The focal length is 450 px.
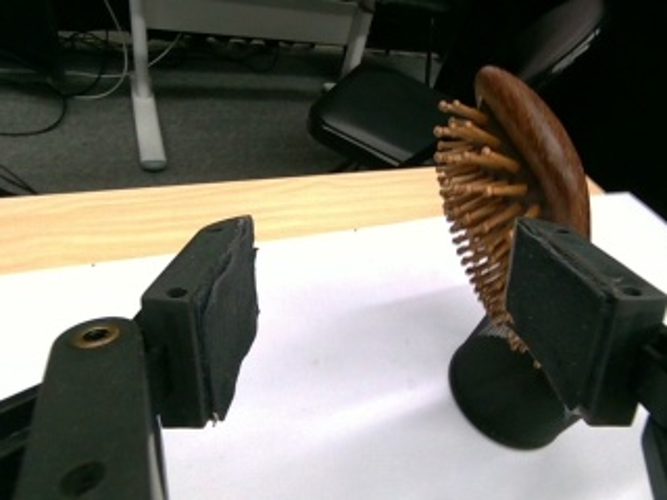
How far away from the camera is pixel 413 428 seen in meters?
0.278

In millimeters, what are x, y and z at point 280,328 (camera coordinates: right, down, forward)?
(-35, 53, 306)

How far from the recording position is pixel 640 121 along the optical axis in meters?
1.072

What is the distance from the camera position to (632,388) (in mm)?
74

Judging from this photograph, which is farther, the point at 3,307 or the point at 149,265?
the point at 149,265

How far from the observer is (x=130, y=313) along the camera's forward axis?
0.289 meters

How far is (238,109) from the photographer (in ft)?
5.672

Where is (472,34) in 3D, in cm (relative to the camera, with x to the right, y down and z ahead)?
(41.0, -63.8, 131.5)

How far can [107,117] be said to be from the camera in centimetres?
152.9

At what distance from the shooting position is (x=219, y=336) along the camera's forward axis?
3.30 inches

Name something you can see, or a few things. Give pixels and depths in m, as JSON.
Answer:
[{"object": "cup", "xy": [497, 396], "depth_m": 0.266}]

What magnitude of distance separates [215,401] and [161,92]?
5.960ft

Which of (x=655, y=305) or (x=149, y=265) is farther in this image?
(x=149, y=265)

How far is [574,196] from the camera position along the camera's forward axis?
5.21 inches

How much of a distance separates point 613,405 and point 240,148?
62.24 inches

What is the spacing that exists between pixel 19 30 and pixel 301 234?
1.297 meters

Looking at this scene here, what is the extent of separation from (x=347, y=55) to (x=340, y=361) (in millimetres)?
1595

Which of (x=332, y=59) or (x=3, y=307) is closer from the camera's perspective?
(x=3, y=307)
